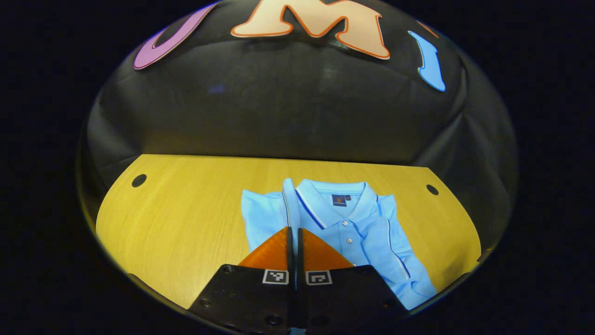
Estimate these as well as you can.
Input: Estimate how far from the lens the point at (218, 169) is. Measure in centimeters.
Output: about 28.7 cm
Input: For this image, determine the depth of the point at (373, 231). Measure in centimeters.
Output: about 18.1 cm
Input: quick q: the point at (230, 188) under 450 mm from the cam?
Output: yes
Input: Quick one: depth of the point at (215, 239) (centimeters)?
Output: about 15.6 cm
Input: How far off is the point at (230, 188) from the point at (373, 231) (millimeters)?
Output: about 249 mm
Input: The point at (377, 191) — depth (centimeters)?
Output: about 27.7 cm
